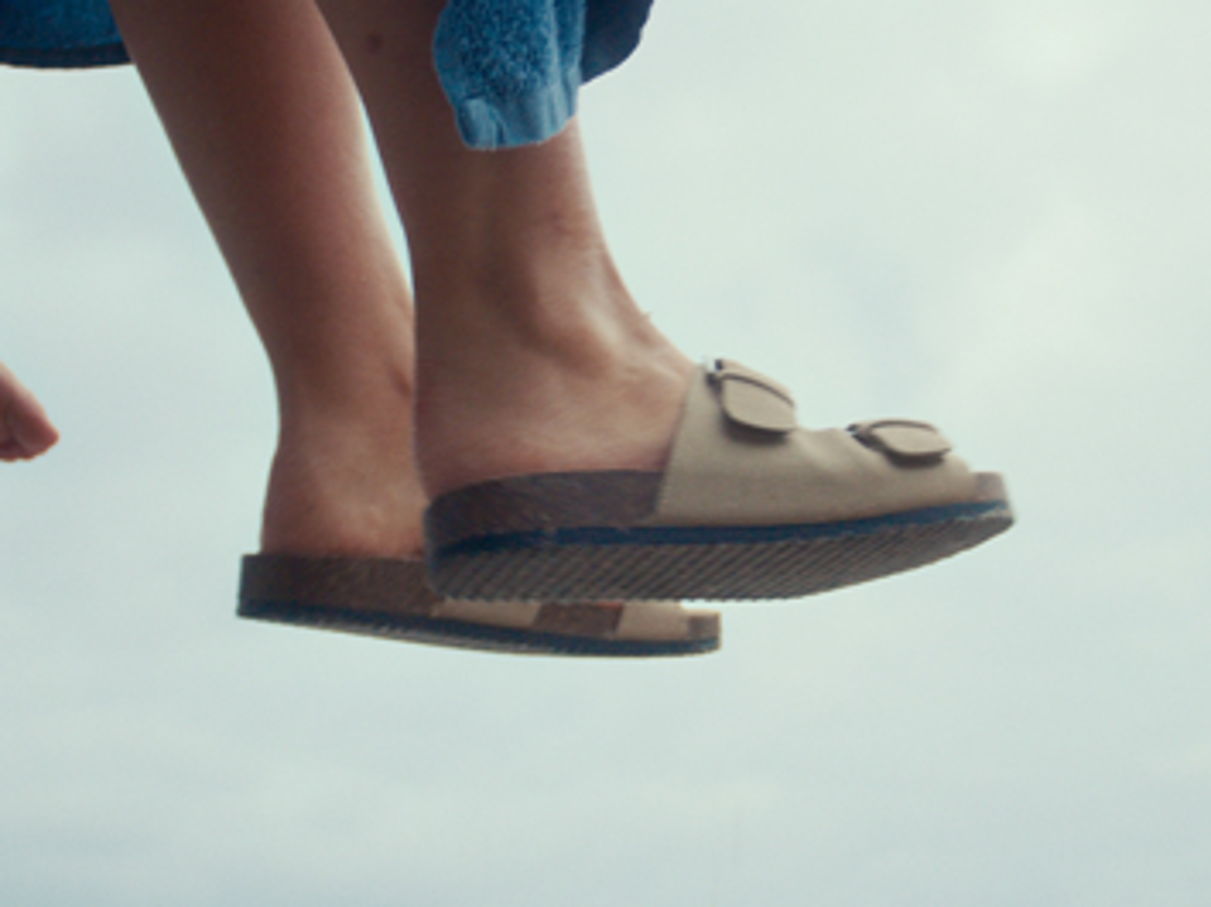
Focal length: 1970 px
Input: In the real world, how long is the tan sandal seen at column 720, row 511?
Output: approximately 235 mm
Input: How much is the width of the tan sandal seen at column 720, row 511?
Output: approximately 93 mm
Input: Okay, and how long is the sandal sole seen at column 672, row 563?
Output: approximately 234 mm
